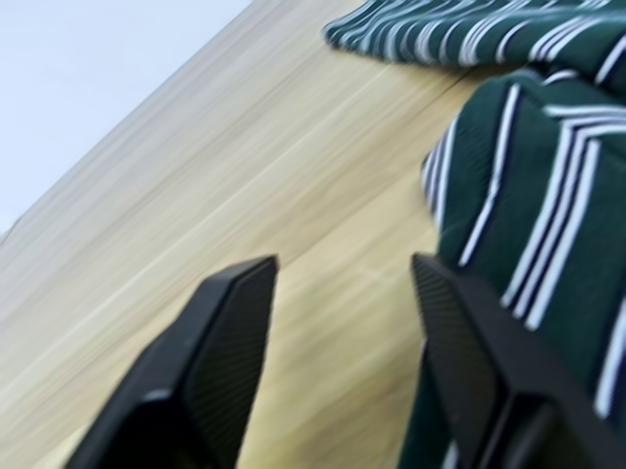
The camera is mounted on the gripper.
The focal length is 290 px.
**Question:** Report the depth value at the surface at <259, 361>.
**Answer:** 8.4 cm

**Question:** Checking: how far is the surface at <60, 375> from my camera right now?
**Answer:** 19.2 cm

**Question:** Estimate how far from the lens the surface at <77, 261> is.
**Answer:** 28.5 cm

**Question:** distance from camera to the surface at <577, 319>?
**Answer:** 7.8 cm

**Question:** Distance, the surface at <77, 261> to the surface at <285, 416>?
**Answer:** 28.6 cm

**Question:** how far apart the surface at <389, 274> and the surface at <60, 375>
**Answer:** 22.2 cm

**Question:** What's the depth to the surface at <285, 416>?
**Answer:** 10.9 cm

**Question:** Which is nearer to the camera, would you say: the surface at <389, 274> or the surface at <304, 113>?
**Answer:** the surface at <389, 274>

